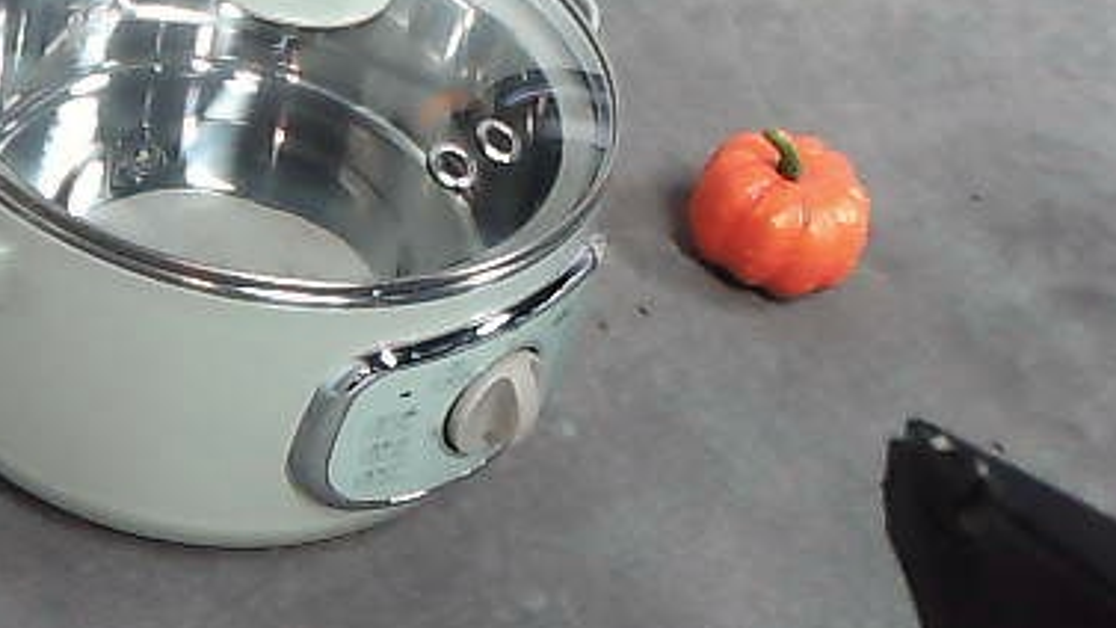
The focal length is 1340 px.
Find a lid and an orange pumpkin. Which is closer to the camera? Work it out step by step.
Lid: pixel (238, 66), depth ≈ 53.7 cm
Orange pumpkin: pixel (780, 199), depth ≈ 60.0 cm
Compare the depths: 53.7 < 60.0
Answer: lid
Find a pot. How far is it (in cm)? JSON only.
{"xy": [232, 140], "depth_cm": 56.0}
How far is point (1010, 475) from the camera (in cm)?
11.8
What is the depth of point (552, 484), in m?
0.510
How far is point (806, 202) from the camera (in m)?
0.600
